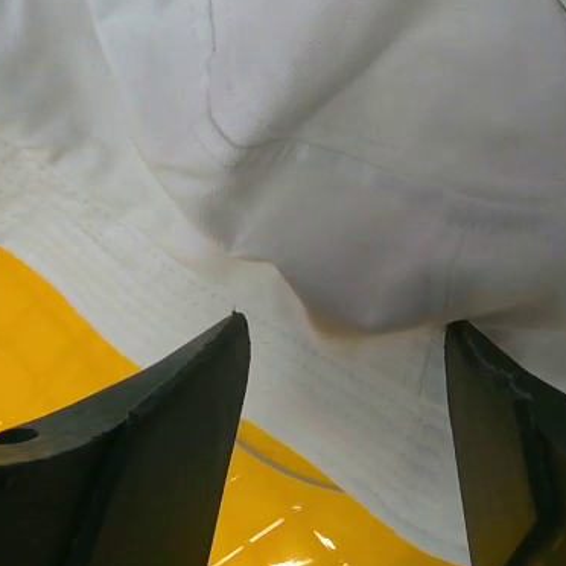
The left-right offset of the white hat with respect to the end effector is 0.01 m to the left.
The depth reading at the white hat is 0.14 m.
